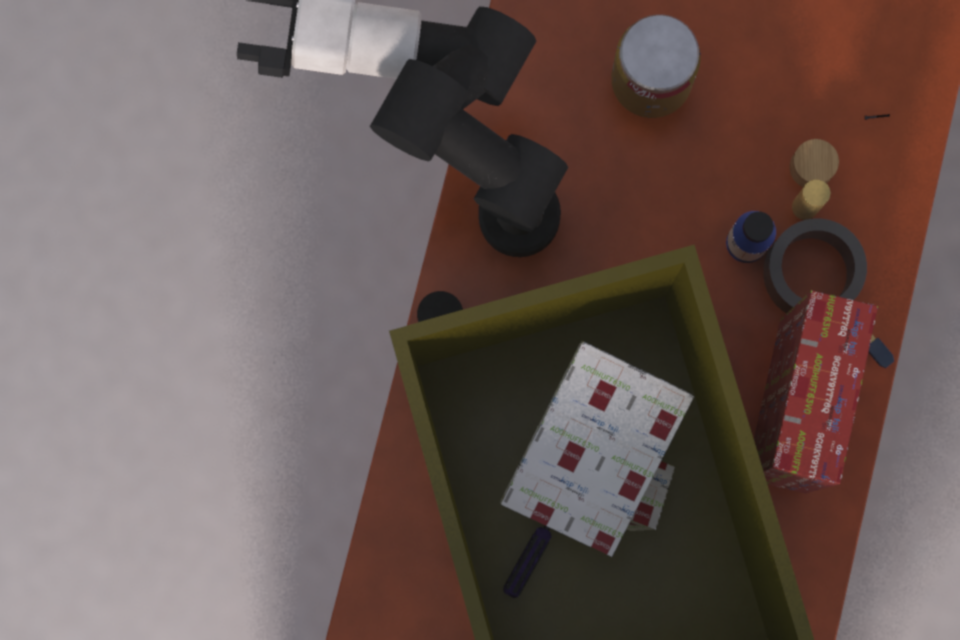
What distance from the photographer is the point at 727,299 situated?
2.002 meters

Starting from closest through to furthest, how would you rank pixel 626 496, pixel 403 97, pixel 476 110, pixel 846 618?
pixel 403 97 → pixel 626 496 → pixel 476 110 → pixel 846 618

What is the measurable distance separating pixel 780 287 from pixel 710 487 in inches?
8.69

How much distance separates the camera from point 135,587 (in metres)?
2.598

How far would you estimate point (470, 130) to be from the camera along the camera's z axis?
5.818 feet

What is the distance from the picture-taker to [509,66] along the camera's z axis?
1.805 metres

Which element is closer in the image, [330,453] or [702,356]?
[702,356]

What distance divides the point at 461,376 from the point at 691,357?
0.245 m

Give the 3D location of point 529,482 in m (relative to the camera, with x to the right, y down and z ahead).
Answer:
(0.048, 0.159, 1.852)

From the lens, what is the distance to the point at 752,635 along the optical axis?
1.952 meters

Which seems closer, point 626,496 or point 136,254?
point 626,496

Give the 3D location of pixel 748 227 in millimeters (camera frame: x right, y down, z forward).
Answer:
(272, -94, 1912)

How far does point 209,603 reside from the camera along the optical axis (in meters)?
2.594

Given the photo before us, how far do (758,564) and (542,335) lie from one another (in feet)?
1.096

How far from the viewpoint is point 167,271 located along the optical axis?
2.658m

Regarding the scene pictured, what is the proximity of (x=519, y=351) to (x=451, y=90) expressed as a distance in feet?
1.168

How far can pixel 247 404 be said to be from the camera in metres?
2.631
